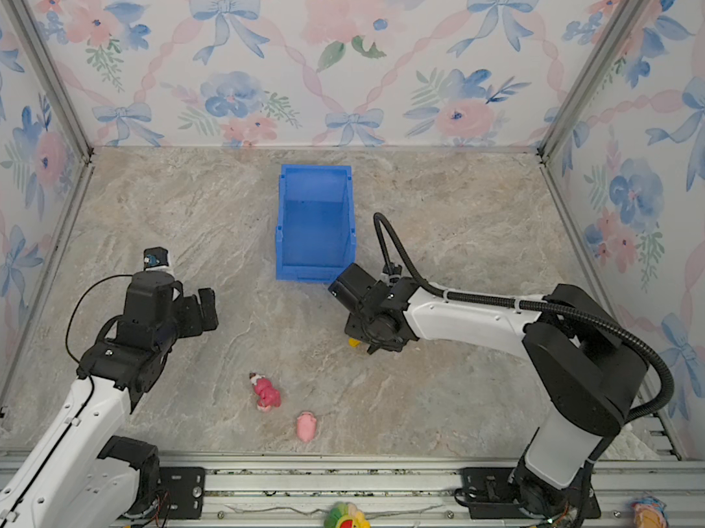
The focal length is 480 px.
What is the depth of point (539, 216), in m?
1.098
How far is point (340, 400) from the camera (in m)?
0.850
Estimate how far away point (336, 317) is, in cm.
94.6
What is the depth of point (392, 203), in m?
1.121
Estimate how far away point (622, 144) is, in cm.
100.4
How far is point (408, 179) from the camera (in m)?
1.169
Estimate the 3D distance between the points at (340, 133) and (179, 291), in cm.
69.5
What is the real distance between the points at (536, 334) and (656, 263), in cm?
60.6
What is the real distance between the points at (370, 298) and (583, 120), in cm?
76.1
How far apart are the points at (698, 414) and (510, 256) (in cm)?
39.2
